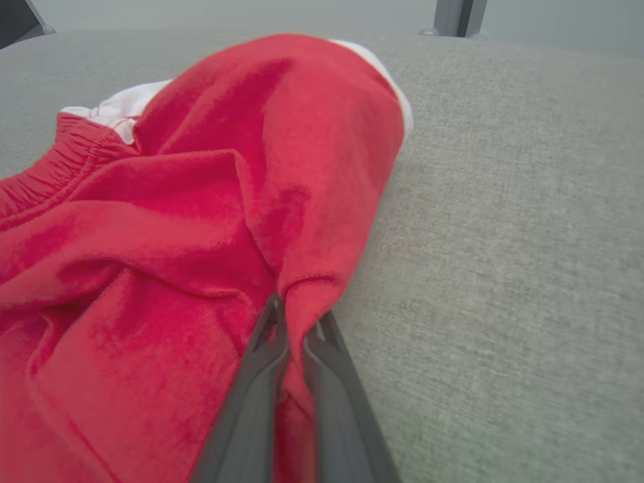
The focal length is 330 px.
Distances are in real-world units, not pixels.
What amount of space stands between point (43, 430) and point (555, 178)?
20.7 cm

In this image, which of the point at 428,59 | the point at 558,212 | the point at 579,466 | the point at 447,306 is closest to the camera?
the point at 579,466

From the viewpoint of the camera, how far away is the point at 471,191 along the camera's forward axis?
14.3cm

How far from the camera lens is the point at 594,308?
109mm

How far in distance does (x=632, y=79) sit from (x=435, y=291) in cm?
19.2

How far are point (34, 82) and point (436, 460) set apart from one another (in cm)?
39.8

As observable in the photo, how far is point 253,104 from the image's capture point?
11.2 cm

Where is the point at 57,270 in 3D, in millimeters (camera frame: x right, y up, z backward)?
(-85, -9, -97)

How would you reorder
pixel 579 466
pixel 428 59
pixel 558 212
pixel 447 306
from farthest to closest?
pixel 428 59 → pixel 558 212 → pixel 447 306 → pixel 579 466

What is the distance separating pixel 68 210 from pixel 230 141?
6.2cm

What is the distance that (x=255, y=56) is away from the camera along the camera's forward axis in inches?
4.16

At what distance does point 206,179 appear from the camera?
0.377 ft

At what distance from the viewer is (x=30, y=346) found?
101 millimetres

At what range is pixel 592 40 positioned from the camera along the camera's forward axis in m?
0.47

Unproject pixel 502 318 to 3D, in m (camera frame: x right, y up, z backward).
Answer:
(0.057, -0.025, -0.109)

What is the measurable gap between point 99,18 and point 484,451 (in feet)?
3.44

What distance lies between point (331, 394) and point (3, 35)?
8.020ft

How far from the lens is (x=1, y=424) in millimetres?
90

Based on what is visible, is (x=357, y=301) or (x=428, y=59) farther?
(x=428, y=59)

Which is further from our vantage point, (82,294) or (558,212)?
(558,212)

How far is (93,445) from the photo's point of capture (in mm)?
83

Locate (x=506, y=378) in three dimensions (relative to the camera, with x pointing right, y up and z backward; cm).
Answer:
(5.3, -4.0, -9.8)

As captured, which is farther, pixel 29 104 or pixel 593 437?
pixel 29 104
